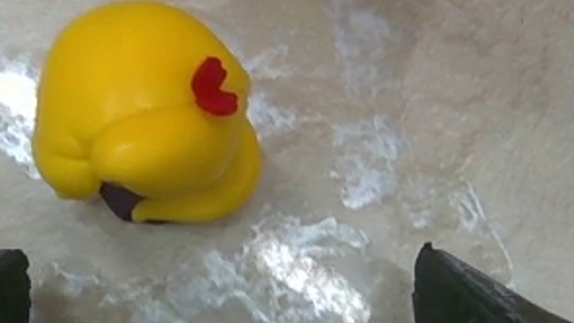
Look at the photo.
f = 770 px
<question>Can I get the width of the yellow toy? Round it.</question>
<answer>0.03 meters</answer>
